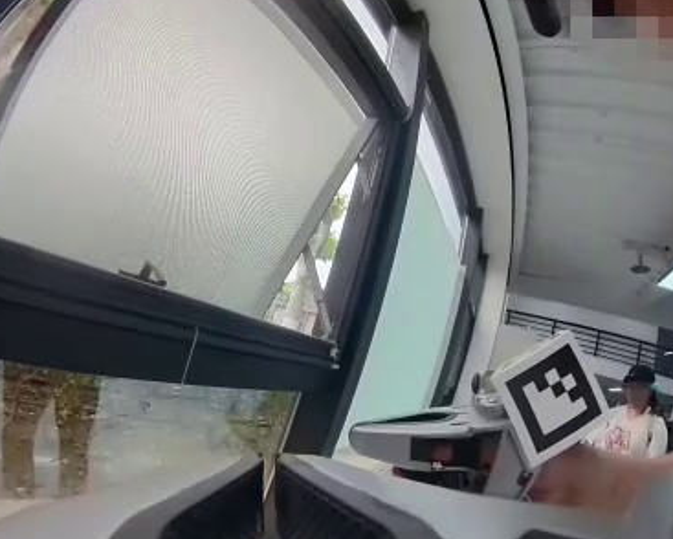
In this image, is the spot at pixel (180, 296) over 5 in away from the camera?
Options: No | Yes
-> Yes
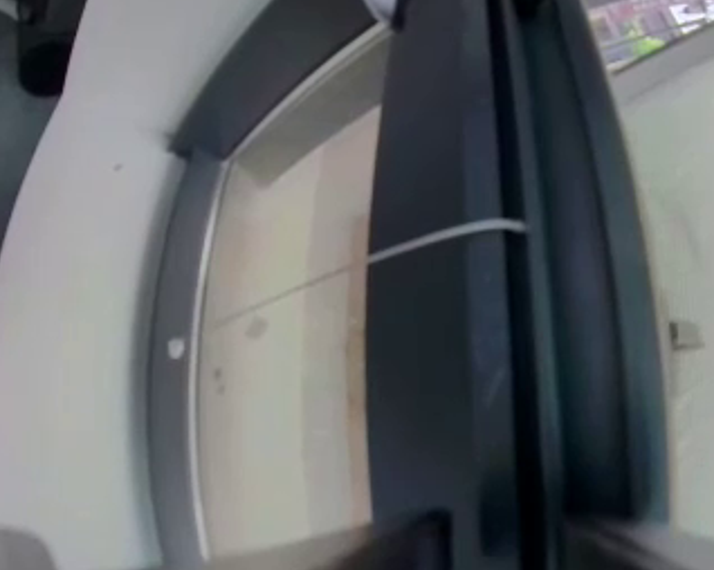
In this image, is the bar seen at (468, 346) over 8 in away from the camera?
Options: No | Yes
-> No
